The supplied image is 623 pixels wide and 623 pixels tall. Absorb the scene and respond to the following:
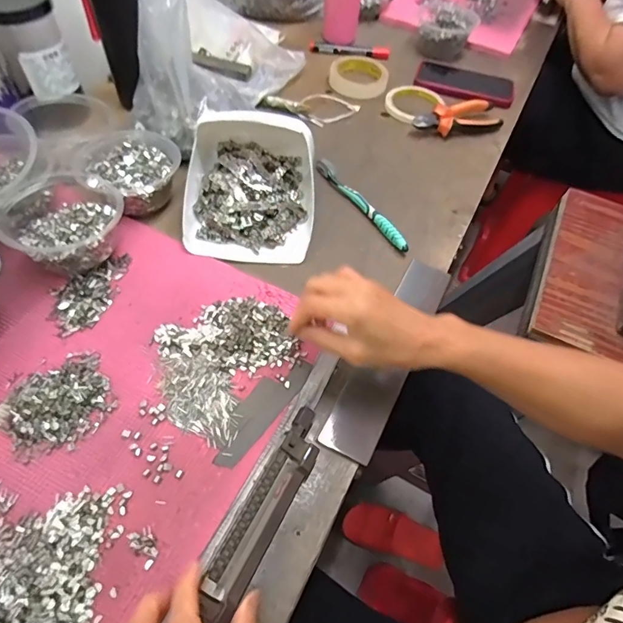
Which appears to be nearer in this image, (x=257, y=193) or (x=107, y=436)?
(x=107, y=436)

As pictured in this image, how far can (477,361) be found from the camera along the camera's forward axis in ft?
1.188

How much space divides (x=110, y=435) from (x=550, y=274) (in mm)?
551

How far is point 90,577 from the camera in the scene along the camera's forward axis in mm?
319

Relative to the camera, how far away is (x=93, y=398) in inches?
15.33

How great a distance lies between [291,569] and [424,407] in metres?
0.312

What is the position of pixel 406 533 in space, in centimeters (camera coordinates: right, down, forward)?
(21.0, 49.3, 97.7)

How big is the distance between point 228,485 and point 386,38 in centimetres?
85.2

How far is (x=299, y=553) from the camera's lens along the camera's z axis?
34.9cm

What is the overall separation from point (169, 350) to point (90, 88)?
19.64 inches

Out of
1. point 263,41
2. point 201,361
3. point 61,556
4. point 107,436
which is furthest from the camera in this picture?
point 263,41

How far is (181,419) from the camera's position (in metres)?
0.387

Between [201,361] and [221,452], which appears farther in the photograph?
[201,361]

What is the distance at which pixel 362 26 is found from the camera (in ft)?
2.770

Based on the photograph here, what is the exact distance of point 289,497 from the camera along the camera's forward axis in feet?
1.178

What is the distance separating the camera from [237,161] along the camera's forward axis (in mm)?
526

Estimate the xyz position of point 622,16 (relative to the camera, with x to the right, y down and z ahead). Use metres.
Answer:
(0.558, -0.530, 0.781)

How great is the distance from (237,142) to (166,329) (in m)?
0.275

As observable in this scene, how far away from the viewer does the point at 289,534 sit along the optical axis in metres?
0.356

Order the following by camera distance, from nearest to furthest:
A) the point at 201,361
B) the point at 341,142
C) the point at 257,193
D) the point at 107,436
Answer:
the point at 107,436, the point at 201,361, the point at 257,193, the point at 341,142

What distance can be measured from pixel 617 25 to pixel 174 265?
899 millimetres

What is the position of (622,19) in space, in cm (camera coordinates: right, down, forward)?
(55.7, -52.2, 77.8)

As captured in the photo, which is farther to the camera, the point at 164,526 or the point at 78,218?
the point at 78,218
